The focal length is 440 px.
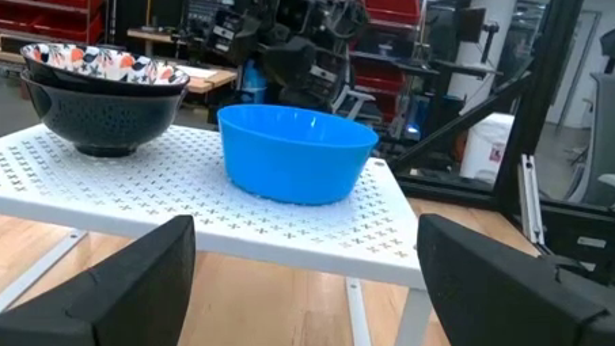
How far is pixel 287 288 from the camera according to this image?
442 mm

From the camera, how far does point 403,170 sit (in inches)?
31.94

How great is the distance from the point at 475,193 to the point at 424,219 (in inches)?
29.51

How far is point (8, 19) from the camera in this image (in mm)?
3308

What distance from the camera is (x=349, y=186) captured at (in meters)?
0.310

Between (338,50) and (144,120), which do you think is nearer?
(144,120)

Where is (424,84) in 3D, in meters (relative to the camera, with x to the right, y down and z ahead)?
(0.904, -0.691, 3.500)

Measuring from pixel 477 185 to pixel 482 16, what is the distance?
9.703ft

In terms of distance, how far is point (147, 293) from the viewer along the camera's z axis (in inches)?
2.86

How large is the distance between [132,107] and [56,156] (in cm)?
7.1

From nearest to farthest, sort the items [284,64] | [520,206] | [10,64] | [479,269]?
[479,269]
[284,64]
[520,206]
[10,64]

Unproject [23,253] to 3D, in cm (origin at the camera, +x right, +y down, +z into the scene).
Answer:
(-28.1, 8.0, 41.3)

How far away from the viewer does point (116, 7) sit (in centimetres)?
339.7

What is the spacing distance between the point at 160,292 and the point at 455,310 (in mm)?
59

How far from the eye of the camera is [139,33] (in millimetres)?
3120

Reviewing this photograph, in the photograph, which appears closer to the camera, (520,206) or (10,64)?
(520,206)

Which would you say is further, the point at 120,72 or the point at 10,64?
the point at 10,64

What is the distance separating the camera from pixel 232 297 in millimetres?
409

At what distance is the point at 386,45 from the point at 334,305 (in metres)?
3.325

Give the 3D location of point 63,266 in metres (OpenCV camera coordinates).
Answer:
(-0.235, 0.090, 0.405)

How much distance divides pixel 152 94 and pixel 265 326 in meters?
0.219

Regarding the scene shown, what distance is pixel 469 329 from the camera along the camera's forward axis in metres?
0.088

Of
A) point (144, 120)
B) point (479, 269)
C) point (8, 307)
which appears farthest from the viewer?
point (8, 307)
